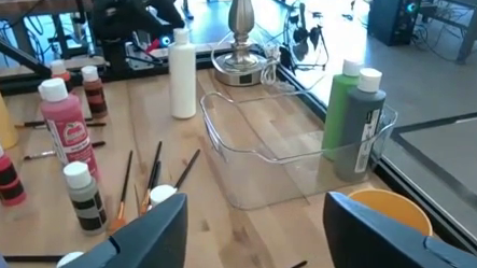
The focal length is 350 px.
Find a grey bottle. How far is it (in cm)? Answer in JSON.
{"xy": [367, 98], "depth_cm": 44.9}
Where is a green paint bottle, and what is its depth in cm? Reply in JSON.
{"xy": [346, 80], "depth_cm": 48.9}
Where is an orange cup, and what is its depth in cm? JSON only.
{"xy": [384, 201], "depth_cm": 35.2}
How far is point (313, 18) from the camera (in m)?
3.45
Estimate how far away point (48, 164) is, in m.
0.57
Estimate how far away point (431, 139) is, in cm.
209.6
